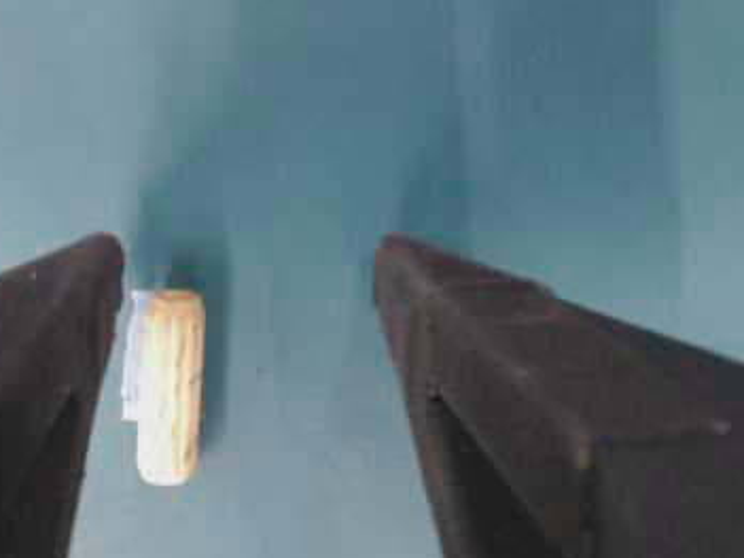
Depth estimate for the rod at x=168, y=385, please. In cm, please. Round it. 16
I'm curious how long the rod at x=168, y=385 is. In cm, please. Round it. 2
